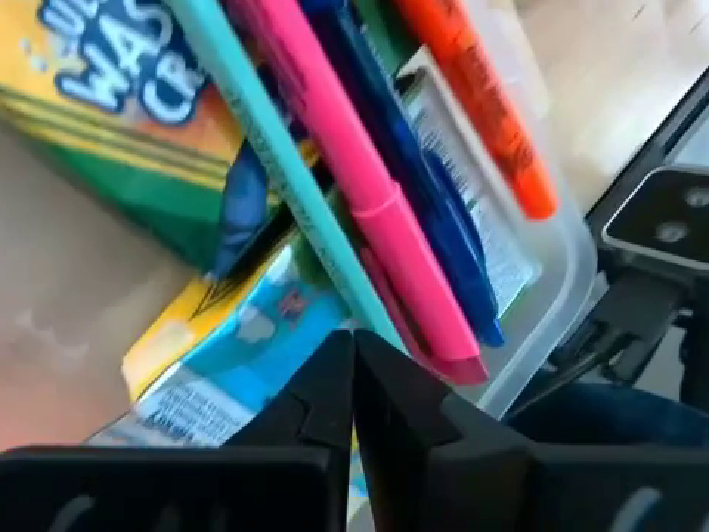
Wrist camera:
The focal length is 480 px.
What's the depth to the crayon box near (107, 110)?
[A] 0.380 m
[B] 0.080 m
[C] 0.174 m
[B] 0.080 m
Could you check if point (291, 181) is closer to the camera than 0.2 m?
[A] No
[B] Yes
[B] Yes
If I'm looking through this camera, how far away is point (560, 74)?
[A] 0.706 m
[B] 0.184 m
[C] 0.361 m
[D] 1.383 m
[B] 0.184 m
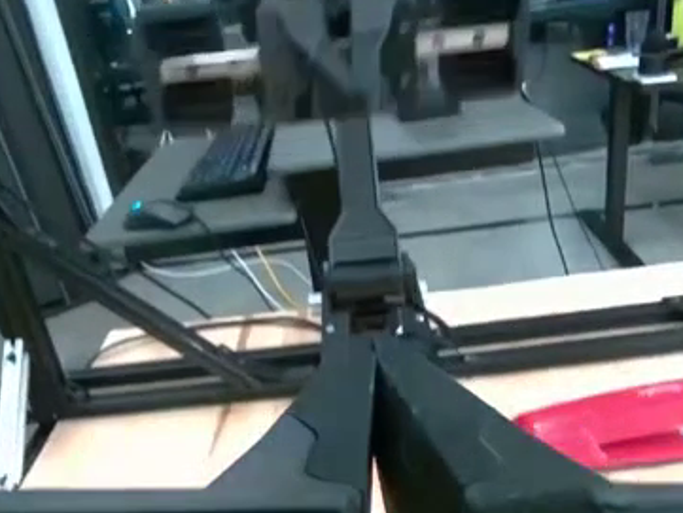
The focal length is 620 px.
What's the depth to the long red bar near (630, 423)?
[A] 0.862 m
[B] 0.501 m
[B] 0.501 m
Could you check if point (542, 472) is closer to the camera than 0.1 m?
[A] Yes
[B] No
[A] Yes
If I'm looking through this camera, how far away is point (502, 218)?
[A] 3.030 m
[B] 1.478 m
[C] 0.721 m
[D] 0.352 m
[A] 3.030 m
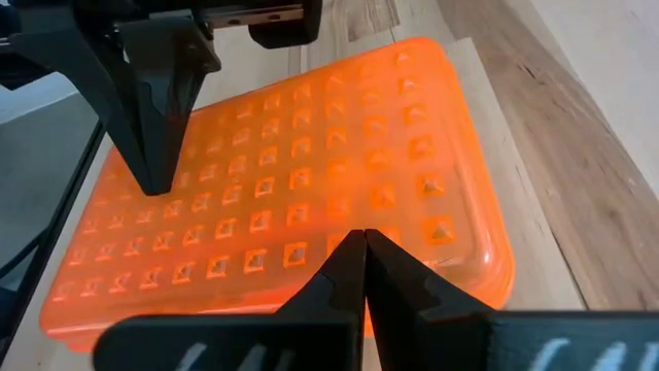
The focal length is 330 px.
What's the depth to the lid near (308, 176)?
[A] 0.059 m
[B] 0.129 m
[B] 0.129 m
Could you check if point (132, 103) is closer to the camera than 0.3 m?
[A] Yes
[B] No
[A] Yes
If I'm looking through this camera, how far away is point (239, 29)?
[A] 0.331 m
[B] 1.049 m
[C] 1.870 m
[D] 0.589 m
[A] 0.331 m
